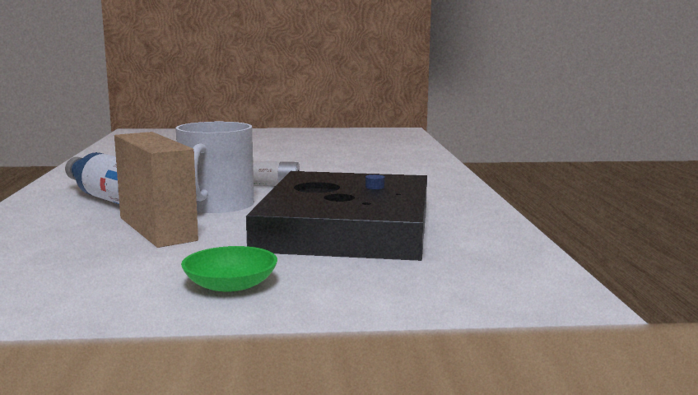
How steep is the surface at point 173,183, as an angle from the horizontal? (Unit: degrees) 90°
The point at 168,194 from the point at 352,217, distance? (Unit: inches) 7 inches
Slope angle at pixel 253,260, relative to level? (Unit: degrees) 50°
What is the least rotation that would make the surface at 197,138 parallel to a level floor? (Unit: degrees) 90°
